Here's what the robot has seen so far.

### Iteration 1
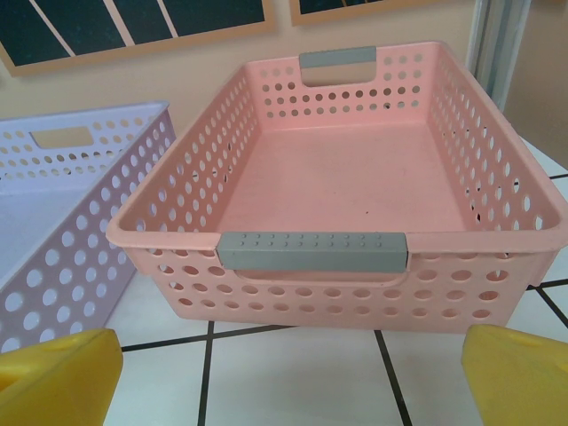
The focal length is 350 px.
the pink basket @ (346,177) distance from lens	31.9 centimetres
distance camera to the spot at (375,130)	38.1 centimetres
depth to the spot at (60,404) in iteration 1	7.1 centimetres

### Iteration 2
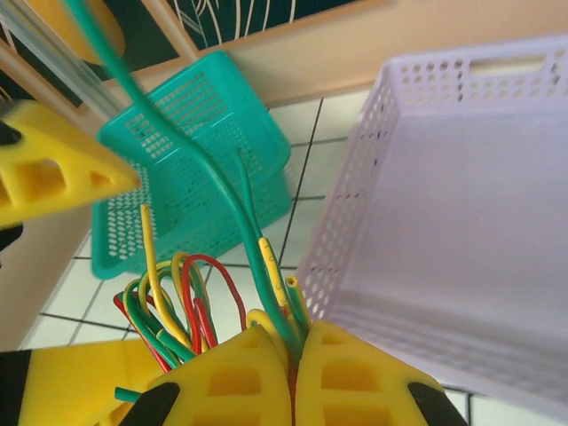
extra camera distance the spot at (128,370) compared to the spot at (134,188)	3.3 centimetres
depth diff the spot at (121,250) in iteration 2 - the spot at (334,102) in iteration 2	-11.2 centimetres

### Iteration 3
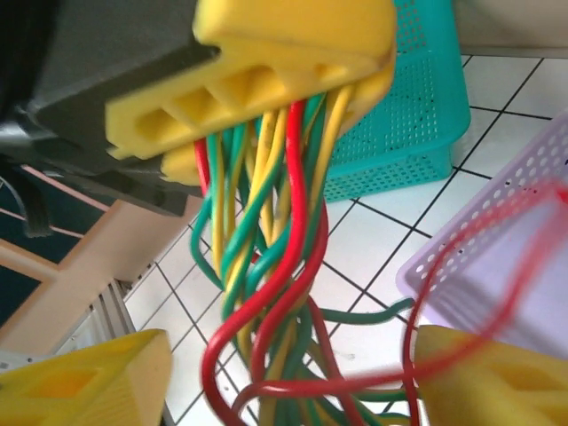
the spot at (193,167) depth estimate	9.3 centimetres
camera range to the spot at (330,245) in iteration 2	34.2 centimetres
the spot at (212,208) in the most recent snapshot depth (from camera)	8.3 centimetres
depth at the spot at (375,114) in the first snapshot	38.8 centimetres
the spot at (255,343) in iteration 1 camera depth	20.7 centimetres
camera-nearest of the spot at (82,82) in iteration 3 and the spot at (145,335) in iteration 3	the spot at (82,82) in iteration 3
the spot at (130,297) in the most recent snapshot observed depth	69.0 centimetres
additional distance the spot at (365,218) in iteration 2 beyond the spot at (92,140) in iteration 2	29.9 centimetres
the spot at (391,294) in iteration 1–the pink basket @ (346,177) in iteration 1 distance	16.6 centimetres
